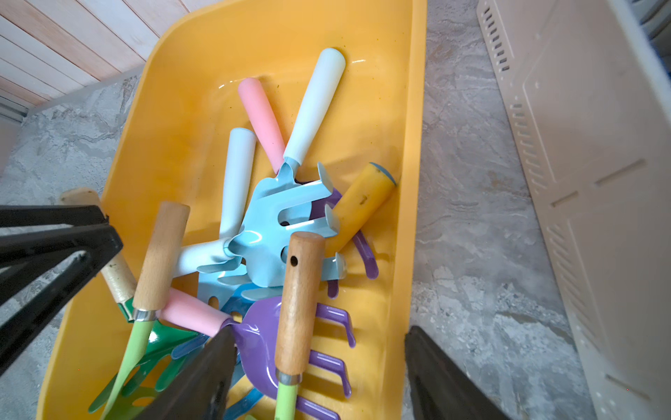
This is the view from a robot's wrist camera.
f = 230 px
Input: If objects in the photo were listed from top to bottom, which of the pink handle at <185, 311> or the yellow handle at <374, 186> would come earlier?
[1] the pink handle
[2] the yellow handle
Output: 2
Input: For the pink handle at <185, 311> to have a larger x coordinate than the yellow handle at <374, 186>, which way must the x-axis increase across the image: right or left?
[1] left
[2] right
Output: 1
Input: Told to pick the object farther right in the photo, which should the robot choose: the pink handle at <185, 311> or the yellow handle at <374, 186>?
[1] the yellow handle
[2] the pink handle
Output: 1
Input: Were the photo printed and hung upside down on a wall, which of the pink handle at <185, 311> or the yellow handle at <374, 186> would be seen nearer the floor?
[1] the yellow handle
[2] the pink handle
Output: 1
